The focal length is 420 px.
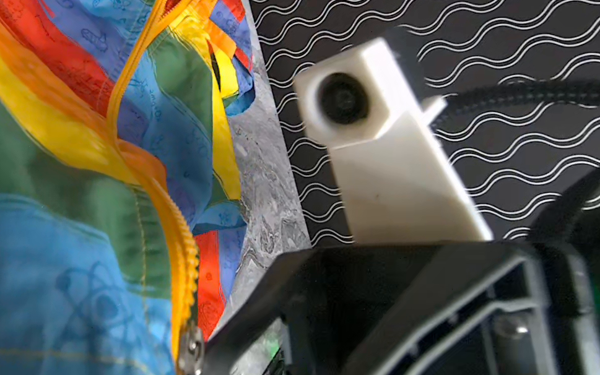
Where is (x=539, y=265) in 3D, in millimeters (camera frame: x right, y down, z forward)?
(70, 22, 157)

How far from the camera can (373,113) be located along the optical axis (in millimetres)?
165

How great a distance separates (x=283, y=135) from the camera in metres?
0.786

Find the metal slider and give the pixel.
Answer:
(192, 348)

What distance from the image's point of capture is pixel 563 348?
0.154 m

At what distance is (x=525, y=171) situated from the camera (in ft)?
2.303

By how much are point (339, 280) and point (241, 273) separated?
32.7 cm

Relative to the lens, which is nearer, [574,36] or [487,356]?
[487,356]

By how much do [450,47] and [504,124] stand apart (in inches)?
5.10

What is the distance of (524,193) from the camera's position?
2.312 ft

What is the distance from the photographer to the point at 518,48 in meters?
0.688

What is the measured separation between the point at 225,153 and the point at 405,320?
0.348 m

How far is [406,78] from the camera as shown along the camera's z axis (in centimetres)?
17.0

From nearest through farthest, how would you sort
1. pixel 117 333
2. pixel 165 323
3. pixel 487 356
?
pixel 117 333
pixel 165 323
pixel 487 356

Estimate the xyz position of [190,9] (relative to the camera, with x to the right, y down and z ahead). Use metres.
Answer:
(-0.111, -0.170, 0.400)

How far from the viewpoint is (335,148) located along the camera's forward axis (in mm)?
177

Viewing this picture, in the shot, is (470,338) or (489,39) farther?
(489,39)

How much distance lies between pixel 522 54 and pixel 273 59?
370mm
